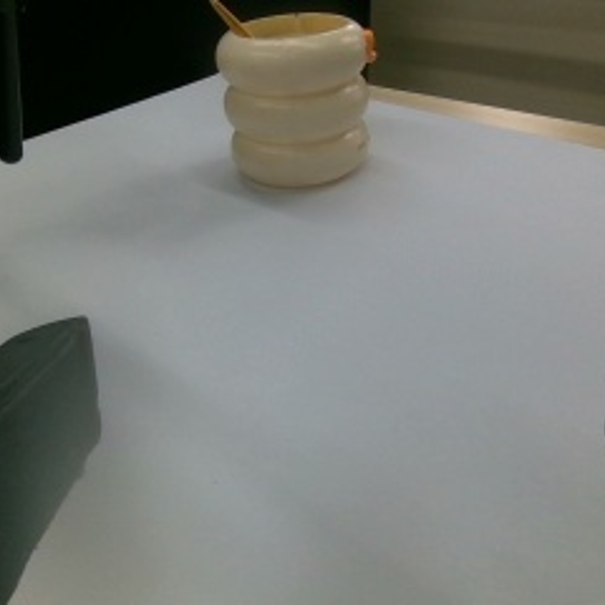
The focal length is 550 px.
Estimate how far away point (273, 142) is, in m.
0.367
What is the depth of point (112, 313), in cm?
28.9
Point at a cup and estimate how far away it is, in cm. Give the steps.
Pixel: (296, 97)
Edges: (225, 99), (366, 99)
Apparent span = 366 - 225 = 141 px
True span: about 9.6 cm
Distance from the camera = focal length * true span / apparent span = 550 * 9.6 / 141 = 37.4 cm
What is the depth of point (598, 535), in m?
0.172
